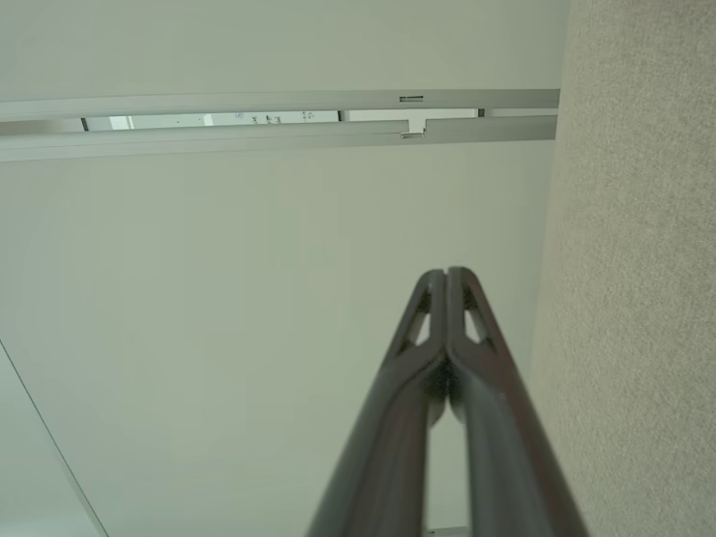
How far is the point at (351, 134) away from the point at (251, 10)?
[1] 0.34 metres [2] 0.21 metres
[2] 0.21 metres
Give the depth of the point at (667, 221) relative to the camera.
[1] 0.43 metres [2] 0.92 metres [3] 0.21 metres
[3] 0.21 metres
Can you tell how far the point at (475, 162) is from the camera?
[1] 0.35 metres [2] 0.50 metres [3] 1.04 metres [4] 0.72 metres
[4] 0.72 metres
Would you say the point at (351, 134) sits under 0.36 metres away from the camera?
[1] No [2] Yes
[1] No
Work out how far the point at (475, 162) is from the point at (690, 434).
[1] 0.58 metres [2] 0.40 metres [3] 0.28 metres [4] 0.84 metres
[1] 0.58 metres
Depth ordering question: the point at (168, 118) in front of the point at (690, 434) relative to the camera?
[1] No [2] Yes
[1] No
